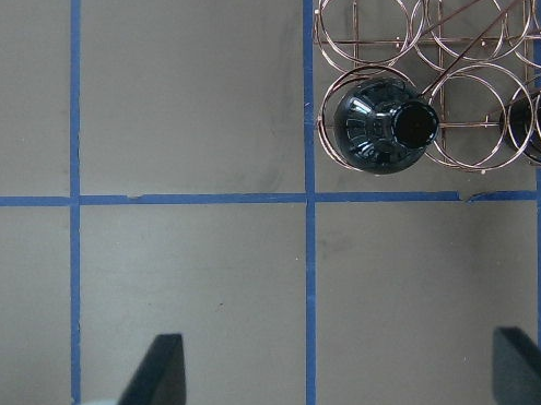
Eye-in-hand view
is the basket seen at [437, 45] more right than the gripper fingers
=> Yes.
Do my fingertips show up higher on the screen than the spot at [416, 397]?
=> Yes.
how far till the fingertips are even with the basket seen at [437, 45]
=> 37.5 cm.
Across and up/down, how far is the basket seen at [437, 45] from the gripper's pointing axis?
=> Right: 13.1 cm, up: 13.8 cm.
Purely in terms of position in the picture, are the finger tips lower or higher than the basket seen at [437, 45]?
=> Lower.
